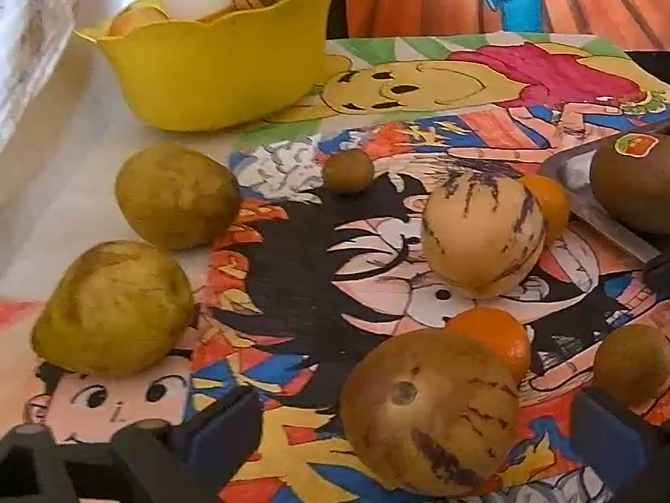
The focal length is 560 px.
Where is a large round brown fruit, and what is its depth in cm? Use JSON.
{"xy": [429, 407], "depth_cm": 14.0}
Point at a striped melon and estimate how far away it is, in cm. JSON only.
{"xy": [483, 226], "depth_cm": 21.1}
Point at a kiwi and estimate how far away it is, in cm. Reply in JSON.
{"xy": [651, 181], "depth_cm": 24.2}
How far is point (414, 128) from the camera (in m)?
0.354
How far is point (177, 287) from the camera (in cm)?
19.8
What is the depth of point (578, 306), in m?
0.229
